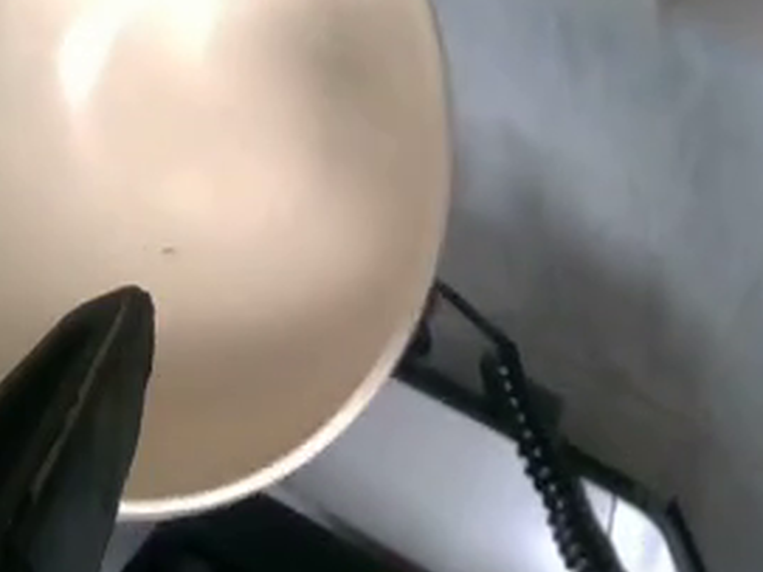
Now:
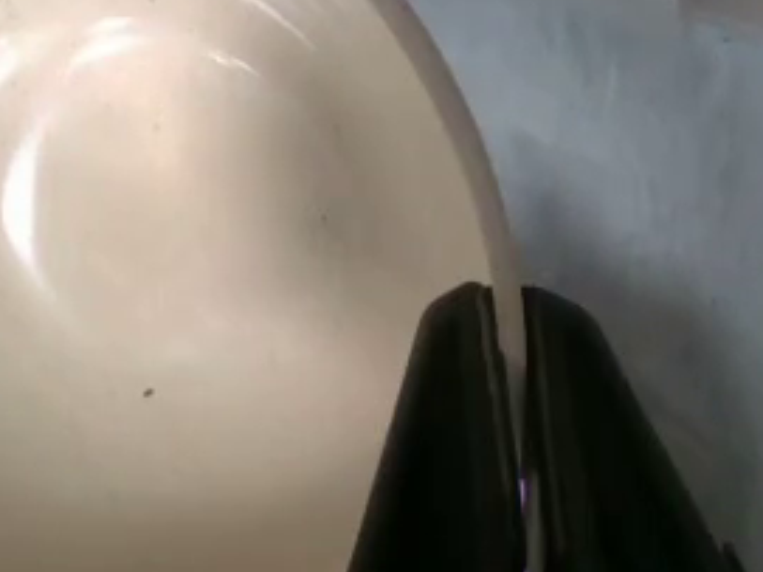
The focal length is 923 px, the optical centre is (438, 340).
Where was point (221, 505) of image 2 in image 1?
[223, 362]
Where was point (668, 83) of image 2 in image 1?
[650, 82]
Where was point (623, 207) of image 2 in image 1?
[602, 196]
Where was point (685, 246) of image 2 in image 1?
[657, 236]
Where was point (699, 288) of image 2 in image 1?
[668, 276]
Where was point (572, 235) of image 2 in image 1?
[553, 220]
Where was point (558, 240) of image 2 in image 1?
[540, 225]
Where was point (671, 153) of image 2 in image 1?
[649, 148]
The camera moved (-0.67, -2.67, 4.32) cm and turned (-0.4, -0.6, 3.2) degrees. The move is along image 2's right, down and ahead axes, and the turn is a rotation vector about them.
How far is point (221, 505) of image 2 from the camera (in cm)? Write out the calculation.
In image 1: (223, 362)
Lens distortion: small
Corrected for the turn = (223, 362) rotated by (0.4, 0.6, -3.2) degrees = (235, 367)
Parallax in y = 367 - 505 = -138 px
Pixels from centre = 367 - 340 = 27 px
Depth = (focal length × move down - pixels from centre × move ahead) / parallax = (923 × (-2.67) - 27 × 4.32) / (-138) = (-2464.41 - 116.64) / (-138) = -2581.05 / (-138) = 18.7 cm
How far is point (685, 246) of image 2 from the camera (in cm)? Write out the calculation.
In image 1: (657, 236)
Lens distortion: small
Corrected for the turn = (657, 236) rotated by (0.4, 0.6, -3.2) degrees = (661, 217)
Parallax in y = 217 - 246 = -29 px
Pixels from centre = 217 - 340 = -123 px
Depth = (focal length × move down - pixels from centre × move ahead) / parallax = (923 × (-2.67) - (-123) × 4.32) / (-29) = (-2464.41 - (-531.36)) / (-29) = -1933.05 / (-29) = 66.7 cm
